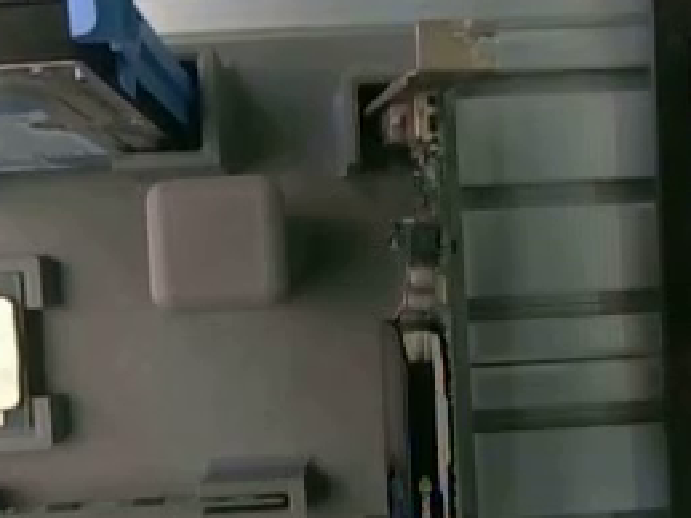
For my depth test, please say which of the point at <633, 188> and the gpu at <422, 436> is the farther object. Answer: the point at <633, 188>
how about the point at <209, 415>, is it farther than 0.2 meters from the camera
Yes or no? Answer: yes
